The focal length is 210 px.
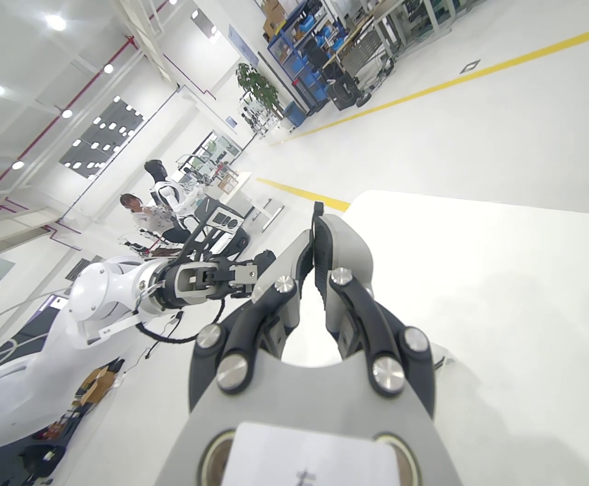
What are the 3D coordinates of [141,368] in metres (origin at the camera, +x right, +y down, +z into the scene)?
(-2.478, 2.049, 2.982)

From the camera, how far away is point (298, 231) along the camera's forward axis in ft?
7.328

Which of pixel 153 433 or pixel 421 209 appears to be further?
pixel 153 433

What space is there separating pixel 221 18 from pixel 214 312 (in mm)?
6069

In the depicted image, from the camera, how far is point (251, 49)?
4.755 meters

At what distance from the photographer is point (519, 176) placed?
102.8 cm

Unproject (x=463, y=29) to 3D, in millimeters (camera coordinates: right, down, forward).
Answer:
(1757, -2310, 2382)

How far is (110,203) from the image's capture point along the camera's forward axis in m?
5.784

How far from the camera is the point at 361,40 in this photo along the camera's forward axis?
352.6 cm

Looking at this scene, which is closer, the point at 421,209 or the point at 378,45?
the point at 421,209

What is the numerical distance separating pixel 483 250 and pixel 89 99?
8.771m

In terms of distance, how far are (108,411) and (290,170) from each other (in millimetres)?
4413

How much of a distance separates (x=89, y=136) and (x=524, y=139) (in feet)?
28.329

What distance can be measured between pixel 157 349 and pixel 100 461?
1.137 meters

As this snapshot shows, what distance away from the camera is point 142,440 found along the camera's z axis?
6.452 ft

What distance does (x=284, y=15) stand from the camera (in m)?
4.132

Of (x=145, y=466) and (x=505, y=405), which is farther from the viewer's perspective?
(x=145, y=466)

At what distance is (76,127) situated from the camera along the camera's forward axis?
5369mm

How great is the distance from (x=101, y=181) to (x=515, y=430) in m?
8.214

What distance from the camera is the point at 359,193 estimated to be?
1.891 m

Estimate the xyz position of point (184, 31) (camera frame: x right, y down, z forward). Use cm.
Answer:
(-353.5, -544.1, 567.6)

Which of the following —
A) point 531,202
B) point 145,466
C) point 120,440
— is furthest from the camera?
point 120,440

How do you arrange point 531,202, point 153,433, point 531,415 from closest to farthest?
point 531,415, point 531,202, point 153,433
